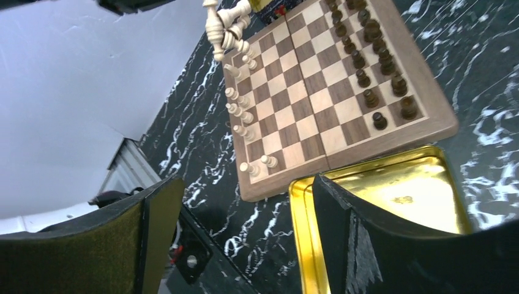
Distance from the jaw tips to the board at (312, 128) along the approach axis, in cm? 17.4 centimetres.
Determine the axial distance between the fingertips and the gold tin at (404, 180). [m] 0.083 metres.
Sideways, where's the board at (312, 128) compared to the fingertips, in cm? 8.2 centimetres right.
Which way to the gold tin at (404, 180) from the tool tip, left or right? Right.
